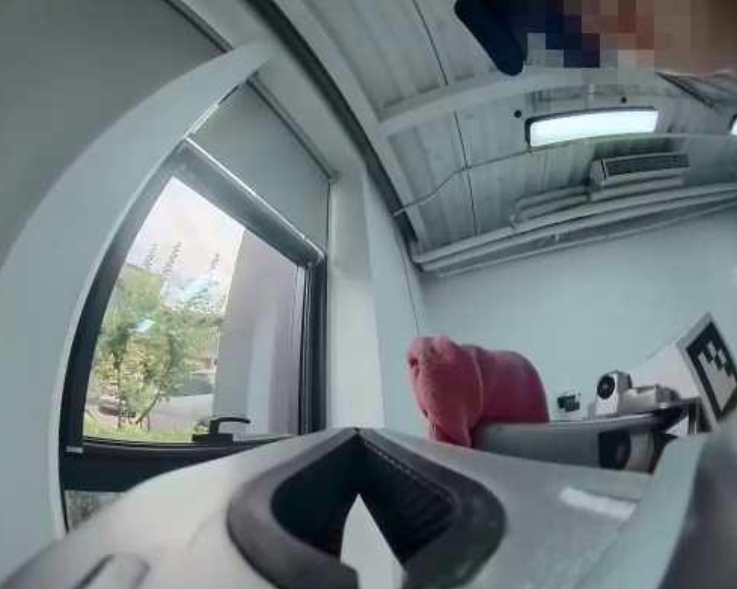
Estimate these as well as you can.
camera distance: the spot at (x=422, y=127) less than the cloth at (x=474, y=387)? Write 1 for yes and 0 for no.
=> 0
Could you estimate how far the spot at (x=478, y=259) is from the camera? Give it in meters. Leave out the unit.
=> 2.13
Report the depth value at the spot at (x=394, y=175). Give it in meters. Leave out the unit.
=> 1.51
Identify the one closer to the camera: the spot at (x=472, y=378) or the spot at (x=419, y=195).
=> spot at (x=472, y=378)
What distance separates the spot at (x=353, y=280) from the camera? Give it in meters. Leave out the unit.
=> 0.95
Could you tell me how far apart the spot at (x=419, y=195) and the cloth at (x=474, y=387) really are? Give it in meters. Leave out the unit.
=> 2.01
